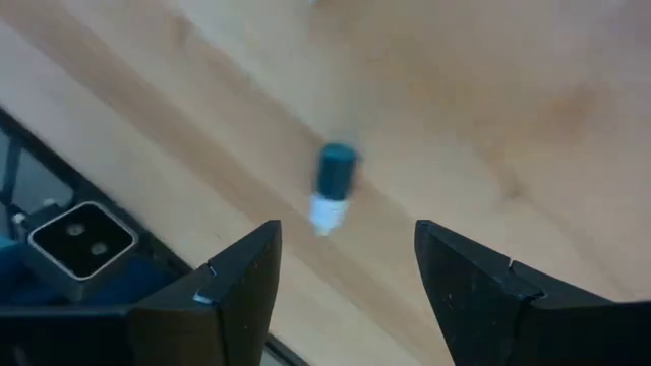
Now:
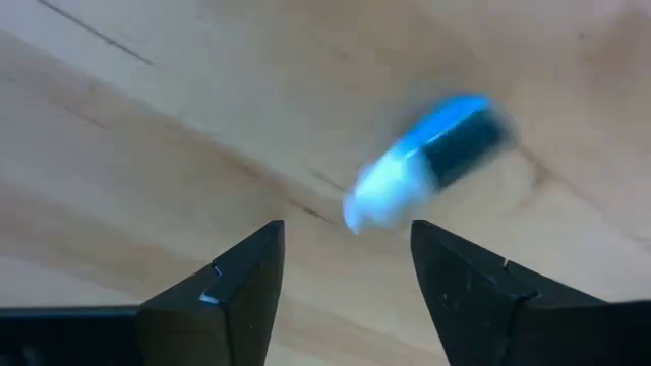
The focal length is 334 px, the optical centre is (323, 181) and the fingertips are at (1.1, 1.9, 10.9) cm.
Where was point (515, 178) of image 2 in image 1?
[494, 188]
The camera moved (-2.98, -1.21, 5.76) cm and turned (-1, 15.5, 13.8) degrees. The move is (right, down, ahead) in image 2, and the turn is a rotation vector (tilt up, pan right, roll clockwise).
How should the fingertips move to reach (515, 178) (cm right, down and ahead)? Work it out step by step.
In image 1: (494, 188)
Lens distortion: small
Corrected for the turn = (494, 188) rotated by (1, -15.5, -13.8) degrees = (389, 155)
Disparity in x = 389 − 515 = -126 px
Pixels from centre = 389 − 323 = 66 px
Depth = (focal length × move right − pixels from centre × move ahead) / disparity = (334 × (-2.98) − 66 × 5.76) / (-126) = (-995.32 − 380.16) / (-126) = -1375.48 / (-126) = 10.9 cm
Right of the camera = (x − centre x) × depth / focal length = (515 − 323) × 10.9 / 334 = 6.3 cm
Down from the camera = (y − centre y) × depth / focal length = (178 − 181) × 10.9 / 334 = -0.1 cm
Offset = (right, down, depth) − fingertips = (6.3, -0.1, 10.9) − (1.1, 1.9, 10.9) = (5.2, -2.0, 0.0) cm
Between the fingers? no
